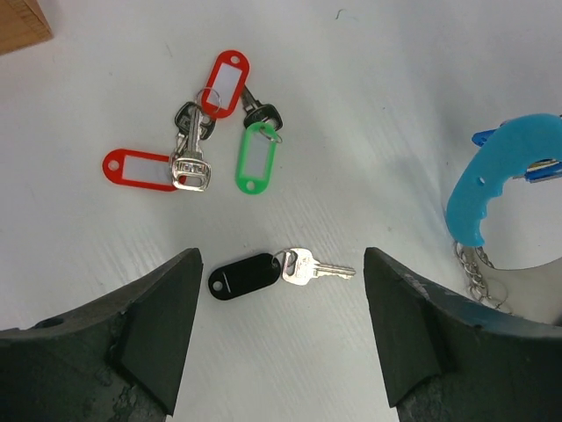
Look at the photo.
Query: Does the green tagged key at (260, 141) measure less than 0.01 m in width? Format: JSON
Result: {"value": false}
Query: On the screen, which way vertically is the red tag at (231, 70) from the green tagged key at (260, 141)? Up or down? Format: JSON
Result: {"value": "up"}
Query: With respect to the green tagged key at (260, 141), what is the relative position of the black-headed key at (258, 112) along the camera's left/right, up/down and forward/back axes? Measure in m. Positive means right and down and forward. Format: JSON
Result: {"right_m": -0.001, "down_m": -0.020, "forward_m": 0.000}
Query: Is the red tag too wide to fit in a gripper that opens to 0.04 m? Format: JSON
Result: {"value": false}
